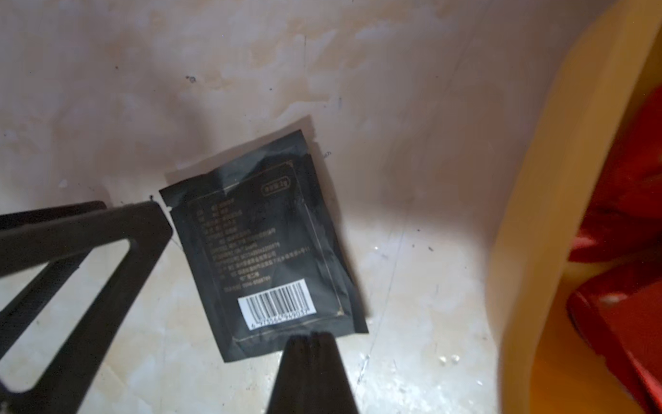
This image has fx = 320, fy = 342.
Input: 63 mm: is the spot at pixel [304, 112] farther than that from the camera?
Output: Yes.
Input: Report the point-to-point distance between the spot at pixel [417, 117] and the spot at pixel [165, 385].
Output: 187 mm.
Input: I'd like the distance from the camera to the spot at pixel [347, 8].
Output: 139 mm.
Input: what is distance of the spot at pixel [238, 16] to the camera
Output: 148 mm.
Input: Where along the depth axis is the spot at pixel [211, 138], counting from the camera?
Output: 158 mm.
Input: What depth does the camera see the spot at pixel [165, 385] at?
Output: 181 mm.
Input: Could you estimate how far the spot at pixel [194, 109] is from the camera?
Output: 158 mm.
